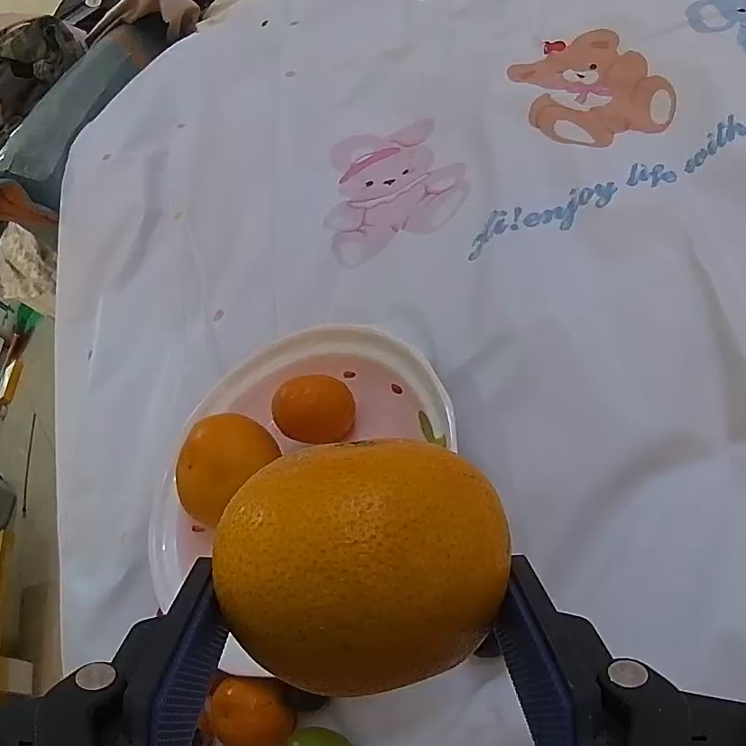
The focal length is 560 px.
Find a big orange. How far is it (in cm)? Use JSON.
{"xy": [362, 564], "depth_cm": 9.4}
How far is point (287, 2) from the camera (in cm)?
62.4
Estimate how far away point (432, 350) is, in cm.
29.4
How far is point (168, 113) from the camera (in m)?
0.596
